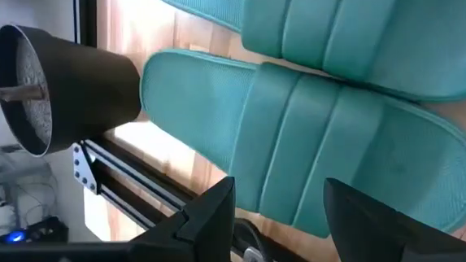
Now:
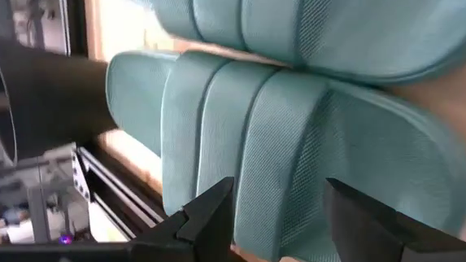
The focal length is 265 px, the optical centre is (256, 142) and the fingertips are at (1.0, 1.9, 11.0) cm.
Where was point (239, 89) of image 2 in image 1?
[319, 101]
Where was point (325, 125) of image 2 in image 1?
[381, 133]
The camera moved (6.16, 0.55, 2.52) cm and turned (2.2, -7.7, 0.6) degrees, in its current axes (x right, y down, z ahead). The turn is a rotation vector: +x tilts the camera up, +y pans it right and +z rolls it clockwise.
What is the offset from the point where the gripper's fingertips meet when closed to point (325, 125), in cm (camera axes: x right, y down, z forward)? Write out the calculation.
In image 1: (381, 133)
Lens distortion: small
Without the rotation = (381, 133) rotated by (-2.2, 7.7, -0.6) degrees = (428, 141)
Shift in x = 428 − 325 = 103 px
Pixels from centre = 428 − 256 = 172 px
Depth = (focal length × move right − pixels from centre × move ahead) ÷ shift = (265 × 6.16 − 172 × 2.52) ÷ 103 = (1632.4 − 433.44) ÷ 103 = 1198.96 ÷ 103 = 11.6 cm
Right of the camera = (x − centre x) × depth ÷ focal length = (325 − 256) × 11.6 ÷ 265 = 3.0 cm
Down from the camera = (y − centre y) × depth ÷ focal length = (125 − 142) × 11.6 ÷ 265 = -0.7 cm
Offset = (right, down, depth) − fingertips = (3.0, -0.7, 11.6) − (1.0, 1.9, 11.0) = (2.0, -2.6, 0.6) cm
Between the fingers? no
